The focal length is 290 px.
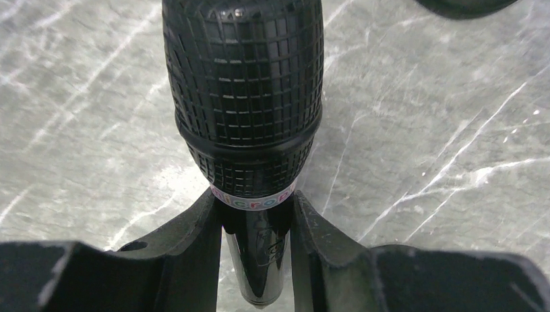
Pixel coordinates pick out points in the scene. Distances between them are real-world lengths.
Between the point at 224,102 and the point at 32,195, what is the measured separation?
24.6cm

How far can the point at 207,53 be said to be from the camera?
64 millimetres

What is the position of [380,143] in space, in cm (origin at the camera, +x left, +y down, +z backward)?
(-8.1, -1.0, -22.5)

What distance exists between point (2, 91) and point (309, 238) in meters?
0.263

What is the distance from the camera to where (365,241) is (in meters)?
0.239

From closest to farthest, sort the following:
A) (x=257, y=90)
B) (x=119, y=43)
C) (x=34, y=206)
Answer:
(x=257, y=90)
(x=119, y=43)
(x=34, y=206)

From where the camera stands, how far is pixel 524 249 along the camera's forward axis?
241mm

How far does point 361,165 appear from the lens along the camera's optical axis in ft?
0.747

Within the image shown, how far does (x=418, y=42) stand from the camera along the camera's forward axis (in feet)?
0.698

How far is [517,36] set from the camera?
0.699 ft

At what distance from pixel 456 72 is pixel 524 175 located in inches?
3.96

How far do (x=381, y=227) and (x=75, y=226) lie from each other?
25.1cm

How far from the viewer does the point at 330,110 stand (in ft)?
0.723

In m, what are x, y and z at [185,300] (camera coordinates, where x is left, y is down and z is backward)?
(0.023, 0.037, -0.073)

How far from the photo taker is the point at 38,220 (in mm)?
233

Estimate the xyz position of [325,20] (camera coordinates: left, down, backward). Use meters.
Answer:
(-0.036, -0.097, -0.209)

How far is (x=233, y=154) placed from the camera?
82 mm

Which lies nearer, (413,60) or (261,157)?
(261,157)

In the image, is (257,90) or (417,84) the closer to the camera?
(257,90)

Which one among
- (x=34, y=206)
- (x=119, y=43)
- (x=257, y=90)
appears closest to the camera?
(x=257, y=90)

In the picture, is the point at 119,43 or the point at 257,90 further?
the point at 119,43

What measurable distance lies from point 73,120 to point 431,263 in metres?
0.257

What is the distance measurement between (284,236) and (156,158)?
13.3 cm
